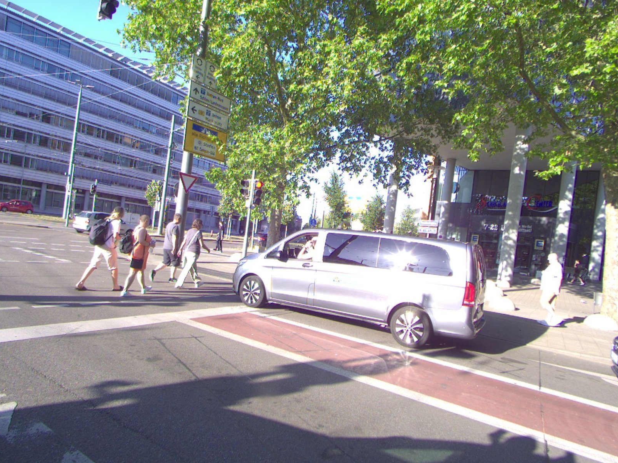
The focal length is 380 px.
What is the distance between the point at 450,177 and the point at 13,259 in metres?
33.2

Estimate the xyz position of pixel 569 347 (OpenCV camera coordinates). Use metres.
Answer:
(5.37, 2.30, 7.92)

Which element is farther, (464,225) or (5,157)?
(5,157)

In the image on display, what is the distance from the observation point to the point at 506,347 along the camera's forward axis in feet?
24.4

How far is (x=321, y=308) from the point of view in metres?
7.41

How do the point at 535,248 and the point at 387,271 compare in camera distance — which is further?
the point at 535,248

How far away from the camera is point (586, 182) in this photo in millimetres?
33770

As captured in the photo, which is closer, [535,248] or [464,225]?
[535,248]

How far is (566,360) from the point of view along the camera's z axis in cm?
705

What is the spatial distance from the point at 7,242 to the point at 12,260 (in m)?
5.45

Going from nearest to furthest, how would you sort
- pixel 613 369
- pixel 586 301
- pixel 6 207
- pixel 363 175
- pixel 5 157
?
1. pixel 613 369
2. pixel 363 175
3. pixel 586 301
4. pixel 6 207
5. pixel 5 157

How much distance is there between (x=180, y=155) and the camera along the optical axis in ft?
238

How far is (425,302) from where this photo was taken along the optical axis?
20.9 ft

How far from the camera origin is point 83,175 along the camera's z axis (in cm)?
5768

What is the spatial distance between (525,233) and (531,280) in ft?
25.8

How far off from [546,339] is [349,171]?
11.6 meters

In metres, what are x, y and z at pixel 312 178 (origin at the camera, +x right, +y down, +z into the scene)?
(0.14, -2.15, 16.13)

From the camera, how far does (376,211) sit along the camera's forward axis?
4506cm

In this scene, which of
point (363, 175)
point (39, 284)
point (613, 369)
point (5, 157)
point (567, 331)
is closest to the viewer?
point (613, 369)

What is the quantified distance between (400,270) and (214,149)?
11.0 m

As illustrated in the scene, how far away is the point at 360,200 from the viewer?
4952cm

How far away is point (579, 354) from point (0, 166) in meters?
62.9

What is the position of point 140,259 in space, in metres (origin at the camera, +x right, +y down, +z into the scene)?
(-3.35, 0.54, 7.51)
